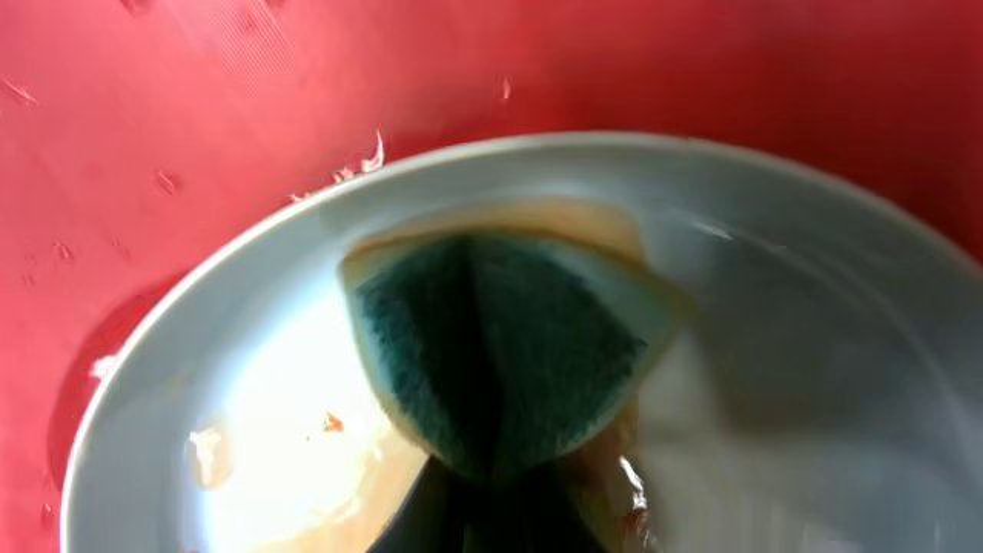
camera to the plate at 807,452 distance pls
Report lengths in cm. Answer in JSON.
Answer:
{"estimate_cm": 10}
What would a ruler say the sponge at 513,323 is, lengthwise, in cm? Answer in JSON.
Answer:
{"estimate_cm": 6}
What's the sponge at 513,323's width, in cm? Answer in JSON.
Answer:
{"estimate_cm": 4}
